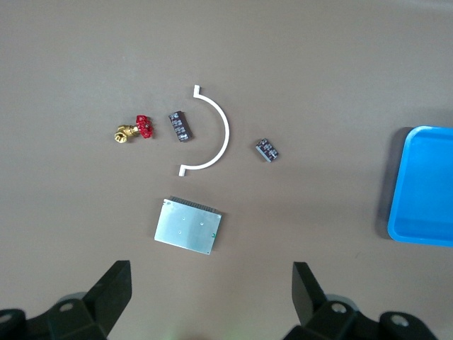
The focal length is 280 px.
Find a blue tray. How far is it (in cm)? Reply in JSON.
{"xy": [420, 219], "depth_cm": 64.3}
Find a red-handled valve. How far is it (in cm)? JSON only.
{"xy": [144, 127], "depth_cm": 56.7}
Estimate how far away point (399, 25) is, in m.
0.58
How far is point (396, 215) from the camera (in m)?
0.61
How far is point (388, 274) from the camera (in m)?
0.67
